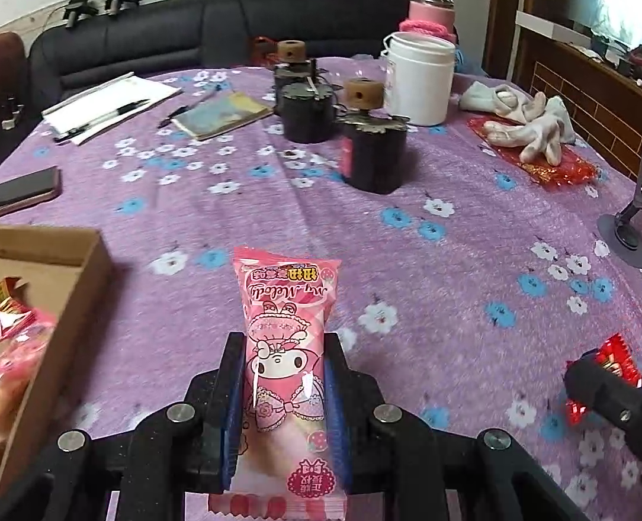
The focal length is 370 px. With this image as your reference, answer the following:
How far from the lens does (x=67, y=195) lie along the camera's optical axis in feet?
1.01

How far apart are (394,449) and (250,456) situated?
0.05 meters

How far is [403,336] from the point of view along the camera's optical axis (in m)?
0.22

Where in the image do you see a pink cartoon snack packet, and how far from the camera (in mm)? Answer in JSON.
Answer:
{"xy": [286, 361], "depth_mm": 107}

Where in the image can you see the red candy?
(614, 361)

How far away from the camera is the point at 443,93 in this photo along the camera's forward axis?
0.40 meters

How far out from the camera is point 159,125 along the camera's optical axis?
408 millimetres

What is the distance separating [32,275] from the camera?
0.745ft

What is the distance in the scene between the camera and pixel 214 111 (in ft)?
1.39

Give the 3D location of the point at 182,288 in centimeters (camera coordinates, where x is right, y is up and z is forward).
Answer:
(-9.4, -1.9, 23.6)

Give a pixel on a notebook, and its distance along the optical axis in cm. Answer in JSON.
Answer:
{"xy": [221, 114], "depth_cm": 41.7}

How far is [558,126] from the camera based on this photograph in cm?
36.2

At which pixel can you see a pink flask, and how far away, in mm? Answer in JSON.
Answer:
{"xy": [432, 15], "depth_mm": 405}

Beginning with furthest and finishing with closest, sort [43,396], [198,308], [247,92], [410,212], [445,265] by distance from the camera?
[247,92]
[410,212]
[445,265]
[198,308]
[43,396]

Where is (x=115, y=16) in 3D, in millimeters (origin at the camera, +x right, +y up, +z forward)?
(-792, 981, 1036)

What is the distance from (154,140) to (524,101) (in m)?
0.49

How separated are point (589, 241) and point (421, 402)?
0.23 metres

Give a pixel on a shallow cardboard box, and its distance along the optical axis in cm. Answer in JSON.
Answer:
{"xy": [90, 266], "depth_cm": 20.3}

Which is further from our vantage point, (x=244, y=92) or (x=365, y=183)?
(x=244, y=92)

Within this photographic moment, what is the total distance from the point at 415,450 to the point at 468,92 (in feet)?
1.64

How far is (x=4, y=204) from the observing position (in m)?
0.27

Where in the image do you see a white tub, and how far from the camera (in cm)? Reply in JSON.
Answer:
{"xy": [419, 76], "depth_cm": 37.7}

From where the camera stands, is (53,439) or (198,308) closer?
(53,439)
